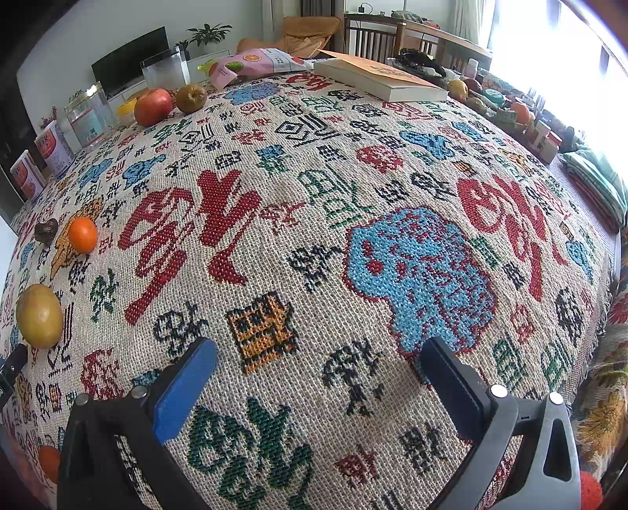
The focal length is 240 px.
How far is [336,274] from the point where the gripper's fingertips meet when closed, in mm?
36

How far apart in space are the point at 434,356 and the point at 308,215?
110 millimetres

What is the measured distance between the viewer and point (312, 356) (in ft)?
0.357

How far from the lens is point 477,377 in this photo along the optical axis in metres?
0.068

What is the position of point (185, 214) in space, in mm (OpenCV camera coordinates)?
(-98, -41, 156)

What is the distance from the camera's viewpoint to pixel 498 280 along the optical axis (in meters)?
0.127

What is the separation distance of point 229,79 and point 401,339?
44.9cm

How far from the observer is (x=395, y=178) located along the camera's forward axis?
17.2cm

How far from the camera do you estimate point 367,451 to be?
0.279ft

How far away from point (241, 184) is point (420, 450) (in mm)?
203

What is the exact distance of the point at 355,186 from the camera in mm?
167

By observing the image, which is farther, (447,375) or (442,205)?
(442,205)

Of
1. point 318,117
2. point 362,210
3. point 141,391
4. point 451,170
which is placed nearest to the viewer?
point 141,391

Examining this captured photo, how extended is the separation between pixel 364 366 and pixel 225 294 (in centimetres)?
8.1

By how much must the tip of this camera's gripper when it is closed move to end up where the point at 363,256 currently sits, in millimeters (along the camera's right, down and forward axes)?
(25, -44, 7)

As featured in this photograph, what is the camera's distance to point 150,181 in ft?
0.601

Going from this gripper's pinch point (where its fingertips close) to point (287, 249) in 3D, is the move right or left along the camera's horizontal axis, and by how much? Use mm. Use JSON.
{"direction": "left", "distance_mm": 19}

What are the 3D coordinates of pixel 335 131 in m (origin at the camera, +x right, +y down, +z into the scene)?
(0.017, -0.137, 0.209)

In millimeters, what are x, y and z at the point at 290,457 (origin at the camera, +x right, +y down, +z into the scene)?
(-12, 84, 84)

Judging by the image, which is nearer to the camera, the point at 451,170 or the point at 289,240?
the point at 289,240

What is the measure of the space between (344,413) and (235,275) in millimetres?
92

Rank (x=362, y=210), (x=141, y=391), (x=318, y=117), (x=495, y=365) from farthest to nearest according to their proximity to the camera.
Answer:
(x=318, y=117) > (x=362, y=210) > (x=495, y=365) > (x=141, y=391)

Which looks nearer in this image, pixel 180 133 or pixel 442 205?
pixel 442 205

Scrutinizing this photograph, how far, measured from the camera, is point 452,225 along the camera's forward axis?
14.9 cm

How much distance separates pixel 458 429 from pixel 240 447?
0.302 ft

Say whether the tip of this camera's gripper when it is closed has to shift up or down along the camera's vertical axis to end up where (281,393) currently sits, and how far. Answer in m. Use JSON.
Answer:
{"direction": "down", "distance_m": 0.020}

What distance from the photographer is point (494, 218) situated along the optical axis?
0.155m
